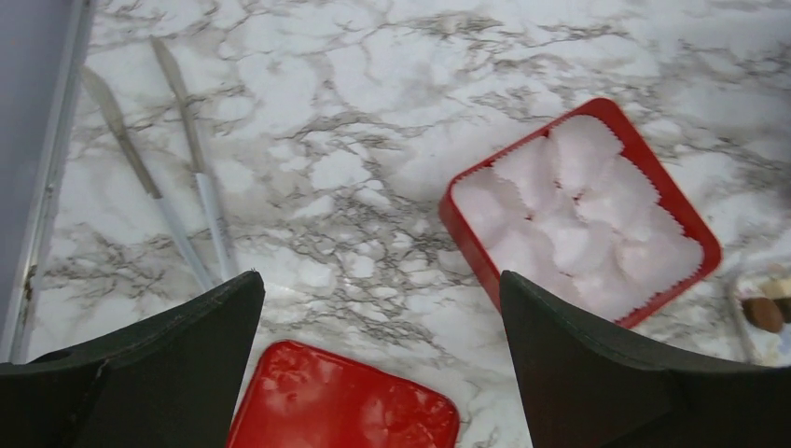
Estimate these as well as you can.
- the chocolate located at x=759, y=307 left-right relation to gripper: right
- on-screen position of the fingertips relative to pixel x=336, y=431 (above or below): above
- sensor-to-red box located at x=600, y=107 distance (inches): 14.6
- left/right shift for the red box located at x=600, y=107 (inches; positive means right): +7.7
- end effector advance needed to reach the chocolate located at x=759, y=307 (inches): 3.9
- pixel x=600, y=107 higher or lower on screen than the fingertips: higher
